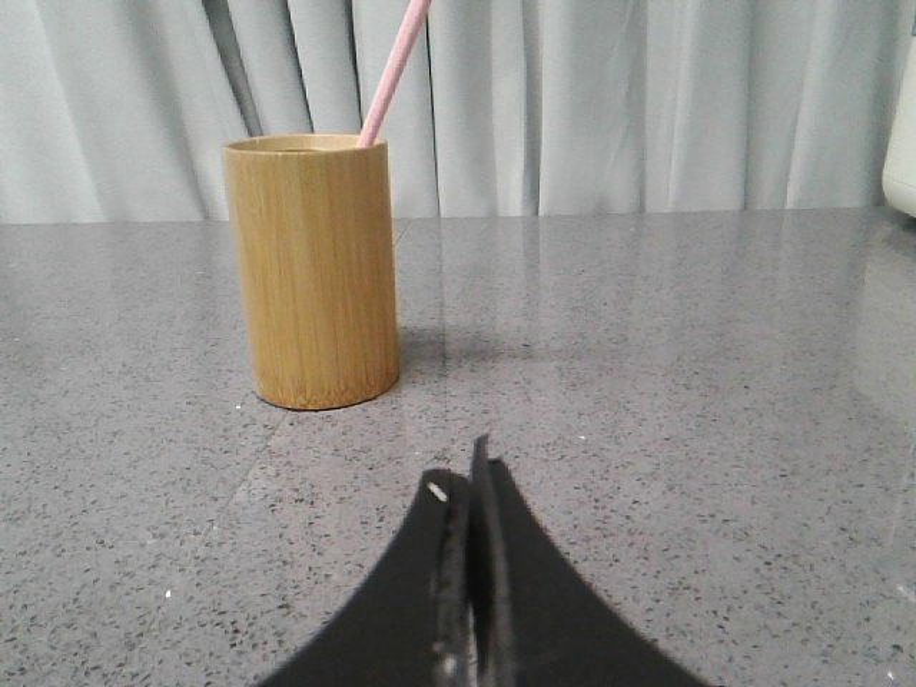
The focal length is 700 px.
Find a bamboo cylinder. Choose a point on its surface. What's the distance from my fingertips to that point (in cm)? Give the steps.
Where the fingertips would meet: pixel (471, 520), depth ~ 11.7 cm
Bamboo cylinder: pixel (315, 269), depth ~ 33.7 cm
Forward = object depth - fingertip depth = 33.7 - 11.7 = 22.0 cm
Right of the fingertips ~ -6.9 cm
Down from the fingertips ~ -5.9 cm
Straight-line distance = sqrt(forward**2 + right**2 + down**2) = sqrt(22.0**2 + (-6.9)**2 + (-5.9)**2) = 23.8 cm
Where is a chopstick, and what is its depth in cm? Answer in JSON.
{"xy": [392, 69], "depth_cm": 32.1}
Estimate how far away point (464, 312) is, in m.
0.494
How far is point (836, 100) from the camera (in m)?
0.690
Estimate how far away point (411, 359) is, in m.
0.420
